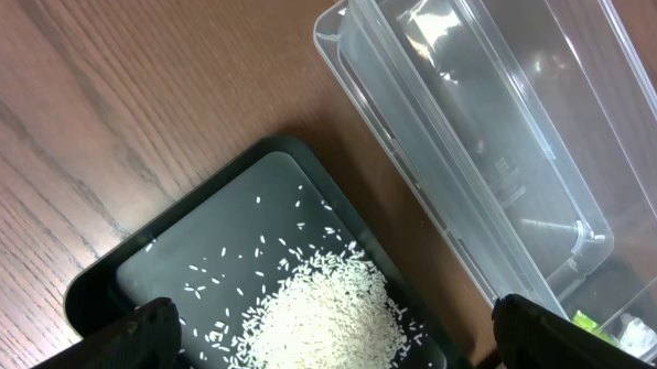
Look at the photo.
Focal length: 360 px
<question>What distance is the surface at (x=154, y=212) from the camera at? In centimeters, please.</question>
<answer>26.5 centimeters.</answer>
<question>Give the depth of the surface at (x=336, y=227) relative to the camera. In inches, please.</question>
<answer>11.4 inches.</answer>
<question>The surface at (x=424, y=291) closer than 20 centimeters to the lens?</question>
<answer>No.</answer>
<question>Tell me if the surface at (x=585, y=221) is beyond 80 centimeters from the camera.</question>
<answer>No.</answer>
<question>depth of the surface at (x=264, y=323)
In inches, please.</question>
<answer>11.1 inches.</answer>
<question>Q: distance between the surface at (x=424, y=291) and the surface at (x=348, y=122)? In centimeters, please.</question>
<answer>15.9 centimeters.</answer>
